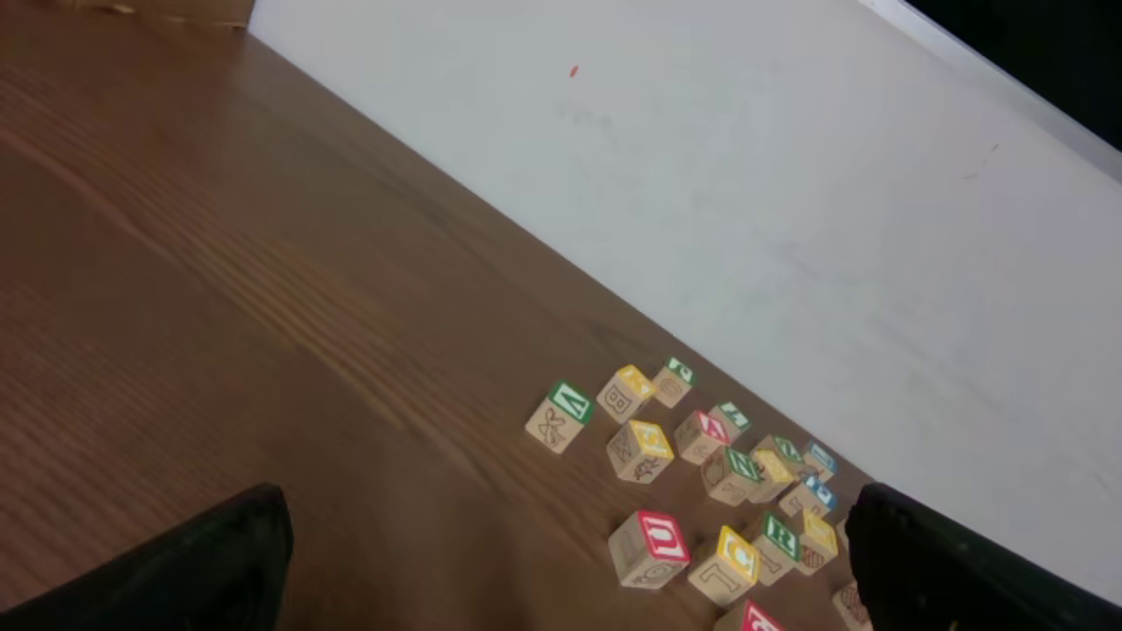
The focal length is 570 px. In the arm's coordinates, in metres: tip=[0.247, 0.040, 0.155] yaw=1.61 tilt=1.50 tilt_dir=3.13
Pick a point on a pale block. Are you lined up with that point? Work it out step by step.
Pale block: pixel (624, 395)
Where the gripper would land if lowered straight down: below the image
Gap right in the image: about 0.144 m
Gap up in the image: about 0.277 m
Image right, in the arm's axes = (cos(yaw), sin(yaw)) = (cos(1.61), sin(1.61)) = (-0.039, 0.999)
Image up, in the arm's axes = (-sin(yaw), cos(yaw)) = (-0.999, -0.039)
Move = gap right * image right + gap up * image up = 0.144 * (-0.039, 0.999) + 0.277 * (-0.999, -0.039) = (-0.282, 0.133) m
Target = tip + move = (0.247, 0.040) + (-0.282, 0.133) = (-0.035, 0.173) m
Distance to move = sqrt((-0.282)^2 + 0.133^2) = 0.312 m
Lined up (within 0.02 m)? 0.312 >= 0.02, so no
